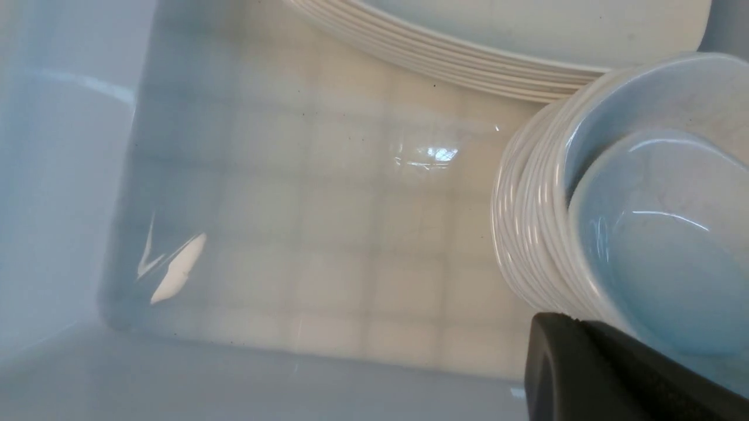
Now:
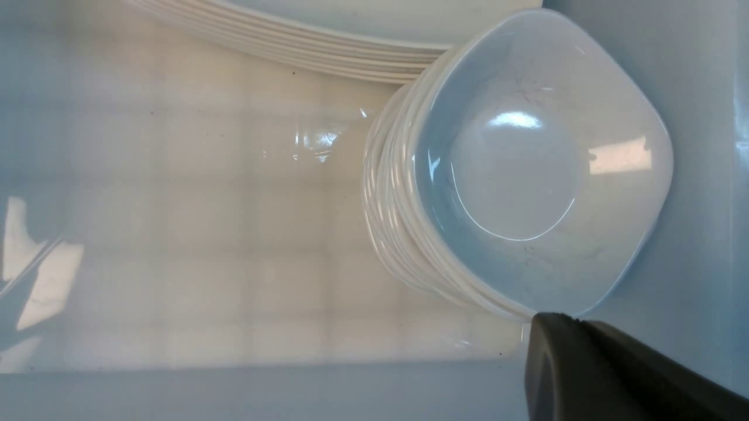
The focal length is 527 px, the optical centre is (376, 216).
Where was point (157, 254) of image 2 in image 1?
[291, 243]
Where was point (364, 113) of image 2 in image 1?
[498, 129]
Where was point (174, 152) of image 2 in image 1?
[317, 151]
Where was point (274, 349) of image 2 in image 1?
[386, 349]
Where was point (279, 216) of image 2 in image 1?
[405, 221]
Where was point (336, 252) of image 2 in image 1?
[455, 262]
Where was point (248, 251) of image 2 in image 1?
[373, 251]
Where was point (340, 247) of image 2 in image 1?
[460, 258]
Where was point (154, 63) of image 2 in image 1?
[309, 67]
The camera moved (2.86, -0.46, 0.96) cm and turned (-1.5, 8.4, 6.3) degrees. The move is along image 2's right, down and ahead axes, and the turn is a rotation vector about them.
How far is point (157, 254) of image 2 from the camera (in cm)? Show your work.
Match in image 1: (291, 243)
Lens distortion: small
With the camera's turn undone = (291, 243) rotated by (1.5, -8.4, -6.3) degrees = (212, 244)
Disparity in x = 212 - 157 = 55 px
Pixels from centre = 212 - 376 = -164 px
Depth = (focal length × move right - pixels from centre × move ahead) / disparity = (527 × 2.86 - (-164) × 0.96) / 55 = (1507.22 - (-157.44)) / 55 = 1664.66 / 55 = 30.3 cm
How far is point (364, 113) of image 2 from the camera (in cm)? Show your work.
Match in image 1: (498, 129)
Lens distortion: small
With the camera's turn undone = (498, 129) rotated by (1.5, -8.4, -6.3) degrees = (408, 108)
Disparity in x = 408 - 364 = 44 px
Pixels from centre = 408 - 376 = 32 px
Depth = (focal length × move right - pixels from centre × move ahead) / disparity = (527 × 2.86 - 32 × 0.96) / 44 = (1507.22 - 30.72) / 44 = 1476.5 / 44 = 33.6 cm
